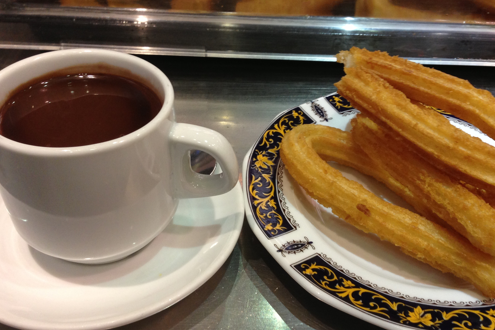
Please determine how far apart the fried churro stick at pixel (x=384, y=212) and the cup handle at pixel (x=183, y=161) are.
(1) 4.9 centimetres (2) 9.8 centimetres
2
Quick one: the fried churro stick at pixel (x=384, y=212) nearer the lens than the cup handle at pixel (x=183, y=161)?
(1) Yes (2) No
2
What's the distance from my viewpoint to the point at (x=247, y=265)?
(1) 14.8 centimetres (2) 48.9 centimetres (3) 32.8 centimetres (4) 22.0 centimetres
4
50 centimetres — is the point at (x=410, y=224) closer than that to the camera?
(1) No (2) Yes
2
